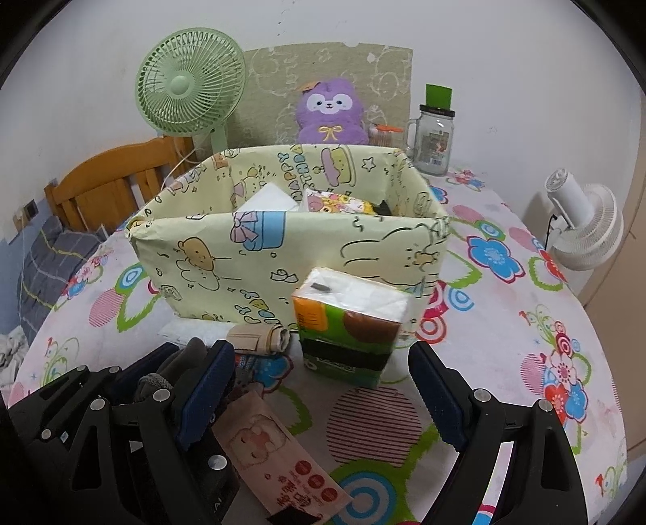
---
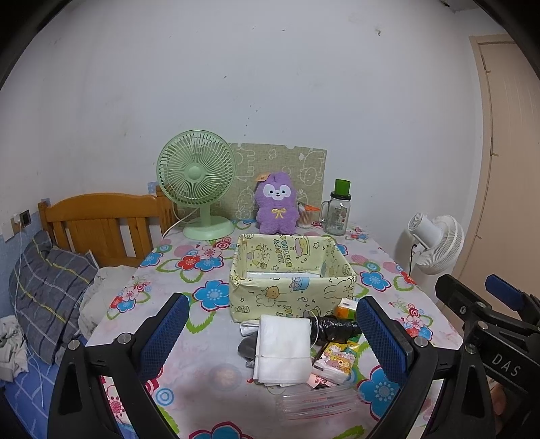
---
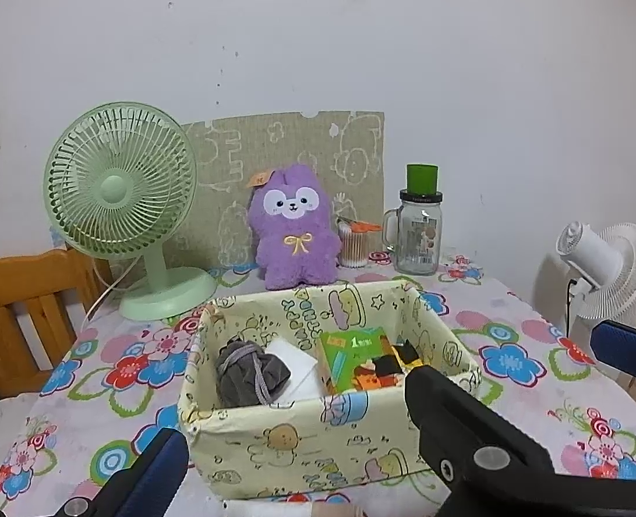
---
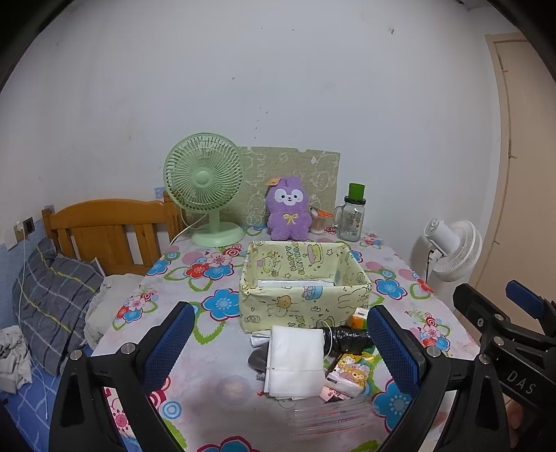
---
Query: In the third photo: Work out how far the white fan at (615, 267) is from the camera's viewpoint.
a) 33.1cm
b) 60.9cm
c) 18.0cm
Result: b
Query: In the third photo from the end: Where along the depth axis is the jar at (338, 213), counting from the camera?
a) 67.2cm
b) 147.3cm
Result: a
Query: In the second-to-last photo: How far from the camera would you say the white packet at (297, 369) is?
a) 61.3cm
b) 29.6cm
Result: b
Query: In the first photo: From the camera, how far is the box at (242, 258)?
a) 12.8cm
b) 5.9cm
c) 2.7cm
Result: a
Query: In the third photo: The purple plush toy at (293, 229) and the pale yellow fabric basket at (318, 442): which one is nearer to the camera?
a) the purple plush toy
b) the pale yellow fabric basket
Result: b
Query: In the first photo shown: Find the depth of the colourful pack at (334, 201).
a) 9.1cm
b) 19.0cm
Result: b
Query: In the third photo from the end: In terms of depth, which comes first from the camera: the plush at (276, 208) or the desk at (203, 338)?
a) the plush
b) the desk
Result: b
